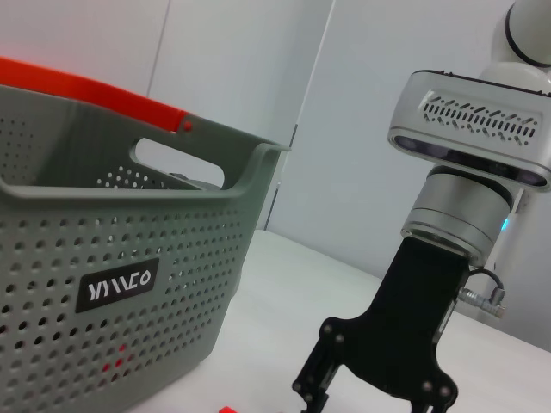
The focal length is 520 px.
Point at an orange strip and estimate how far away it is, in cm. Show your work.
Location: (20, 75)
Edge pixels: (88, 103), (94, 81)
Size in pixels = sqrt((94 - 88)^2 + (103 - 81)^2) = 23 px
Physical size: about 2.2 cm
Distance from the camera = focal length * physical size / size in pixels = 520 * 2.2 / 23 = 49.7 cm
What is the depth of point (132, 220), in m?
0.28
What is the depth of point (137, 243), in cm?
29.4
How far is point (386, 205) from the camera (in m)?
0.91
